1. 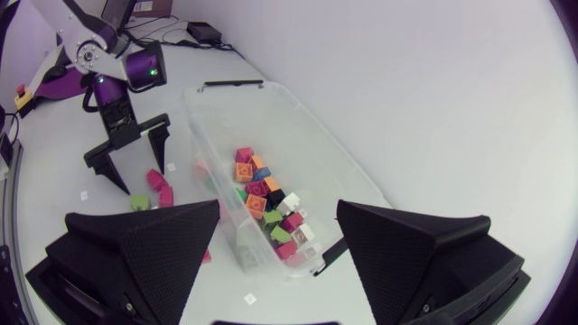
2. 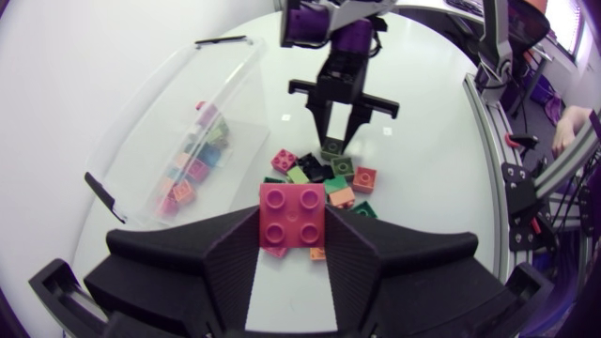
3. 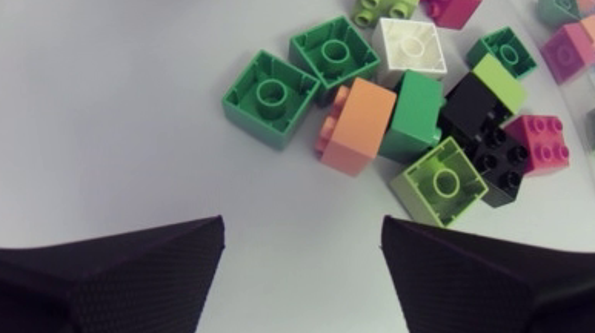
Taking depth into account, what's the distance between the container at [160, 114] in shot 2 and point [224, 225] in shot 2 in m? About 0.340m
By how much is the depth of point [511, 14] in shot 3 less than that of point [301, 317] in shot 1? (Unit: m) 0.049m
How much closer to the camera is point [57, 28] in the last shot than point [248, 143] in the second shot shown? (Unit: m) 0.161m
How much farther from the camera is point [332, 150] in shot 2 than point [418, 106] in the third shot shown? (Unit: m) 0.189m
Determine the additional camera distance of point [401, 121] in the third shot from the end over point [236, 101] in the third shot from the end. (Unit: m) About 0.136m
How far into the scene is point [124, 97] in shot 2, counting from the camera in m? About 0.462m
